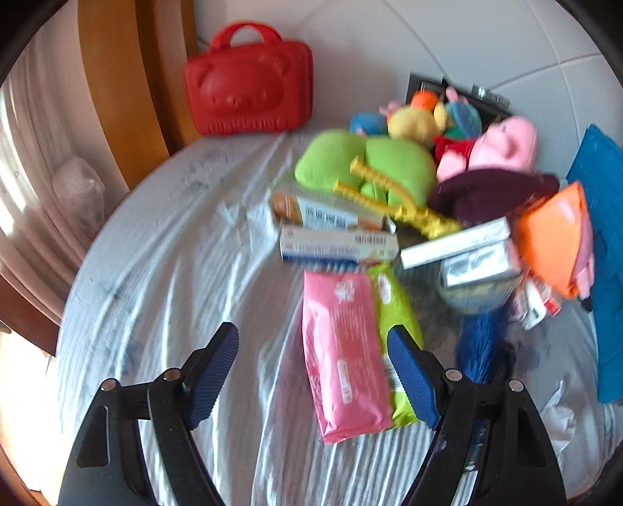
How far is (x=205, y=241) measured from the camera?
1.009 feet

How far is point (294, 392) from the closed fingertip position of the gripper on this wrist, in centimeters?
11.1

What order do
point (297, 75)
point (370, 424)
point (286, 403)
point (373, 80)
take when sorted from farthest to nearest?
point (373, 80)
point (297, 75)
point (286, 403)
point (370, 424)

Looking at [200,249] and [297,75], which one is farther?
[297,75]

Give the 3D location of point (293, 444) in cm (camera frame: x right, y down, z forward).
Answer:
(-1.6, 16.2, 16.8)

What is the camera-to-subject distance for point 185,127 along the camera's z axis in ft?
1.753

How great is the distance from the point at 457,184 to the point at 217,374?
10.38 inches

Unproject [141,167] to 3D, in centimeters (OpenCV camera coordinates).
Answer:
(-57.6, -32.3, 61.7)

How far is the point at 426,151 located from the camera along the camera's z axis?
27.3cm

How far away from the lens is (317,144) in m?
0.285

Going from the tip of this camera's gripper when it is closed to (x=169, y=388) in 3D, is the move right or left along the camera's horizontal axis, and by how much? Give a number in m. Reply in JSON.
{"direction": "left", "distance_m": 0.047}

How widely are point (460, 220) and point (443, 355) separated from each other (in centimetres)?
15.9

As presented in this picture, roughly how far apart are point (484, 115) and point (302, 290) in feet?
1.701

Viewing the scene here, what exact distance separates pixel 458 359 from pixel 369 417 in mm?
119

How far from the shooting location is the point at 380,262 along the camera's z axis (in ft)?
0.846

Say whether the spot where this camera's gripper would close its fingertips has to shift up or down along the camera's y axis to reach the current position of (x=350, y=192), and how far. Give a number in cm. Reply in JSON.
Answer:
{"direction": "up", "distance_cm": 11.3}

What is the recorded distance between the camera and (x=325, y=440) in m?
0.167

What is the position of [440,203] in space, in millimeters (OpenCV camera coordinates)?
(148, -68, 241)

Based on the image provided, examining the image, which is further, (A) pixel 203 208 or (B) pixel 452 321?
(A) pixel 203 208

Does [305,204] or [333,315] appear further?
[305,204]

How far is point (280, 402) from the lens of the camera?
7.59 inches

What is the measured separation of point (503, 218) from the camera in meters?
0.174

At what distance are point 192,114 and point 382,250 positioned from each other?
523 mm

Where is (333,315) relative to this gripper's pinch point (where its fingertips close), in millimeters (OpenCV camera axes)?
(20, 12, 80)

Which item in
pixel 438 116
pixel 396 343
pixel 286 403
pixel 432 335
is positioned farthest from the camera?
pixel 438 116

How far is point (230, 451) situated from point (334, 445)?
0.314 ft

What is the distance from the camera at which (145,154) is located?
571 mm
